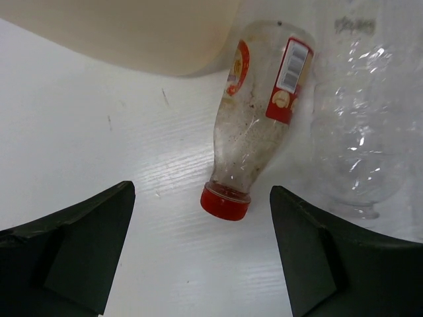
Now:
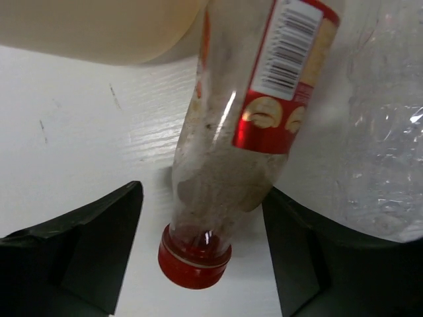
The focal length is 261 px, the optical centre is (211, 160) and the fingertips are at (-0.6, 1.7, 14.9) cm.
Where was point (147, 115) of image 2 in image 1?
[187, 110]
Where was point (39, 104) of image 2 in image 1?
[108, 104]
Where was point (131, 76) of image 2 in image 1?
[176, 84]
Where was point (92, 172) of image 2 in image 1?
[144, 150]
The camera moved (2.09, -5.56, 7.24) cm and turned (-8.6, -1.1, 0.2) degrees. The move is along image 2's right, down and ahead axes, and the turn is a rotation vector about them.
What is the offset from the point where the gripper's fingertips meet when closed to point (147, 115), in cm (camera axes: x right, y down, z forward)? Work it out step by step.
Match in image 1: (187, 110)
Lens distortion: small
Without the rotation = (187, 110) rotated by (8.6, 1.1, -0.2) degrees = (191, 68)
Disparity in y = 68 − 115 = -47 px
Pixels from centre = 68 − 160 = -92 px
Depth = (focal length × move down − pixels from centre × move ahead) ÷ disparity = (261 × (-5.56) − (-92) × 7.24) ÷ (-47) = (-1451.16 − (-666.08)) ÷ (-47) = -785.08 ÷ (-47) = 16.7 cm
Right of the camera = (x − centre x) × depth ÷ focal length = (147 − 211) × 16.7 ÷ 261 = -4.1 cm
Down from the camera = (y − centre y) × depth ÷ focal length = (115 − 160) × 16.7 ÷ 261 = -2.9 cm
Offset = (right, down, depth) − fingertips = (-4.1, -2.9, 16.7) − (-0.6, 1.7, 14.9) = (-3.5, -4.6, 1.8) cm
Between the fingers? no
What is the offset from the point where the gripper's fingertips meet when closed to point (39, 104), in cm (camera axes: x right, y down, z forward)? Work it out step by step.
Match in image 1: (108, 104)
Lens distortion: small
Without the rotation = (108, 104) rotated by (8.6, 1.1, -0.2) degrees = (109, 62)
Disparity in x = 109 − 39 = 70 px
Pixels from centre = 109 − 211 = -102 px
Depth = (focal length × move right − pixels from centre × move ahead) ÷ disparity = (261 × 2.09 − (-102) × 7.24) ÷ 70 = (545.49 − (-738.48)) ÷ 70 = 1283.97 ÷ 70 = 18.3 cm
Right of the camera ≈ -12.3 cm
Down from the camera ≈ -4.0 cm
Offset = (right, down, depth) − fingertips = (-12.3, -4.0, 18.3) − (-0.6, 1.7, 14.9) = (-11.7, -5.7, 3.4) cm
Between the fingers? no
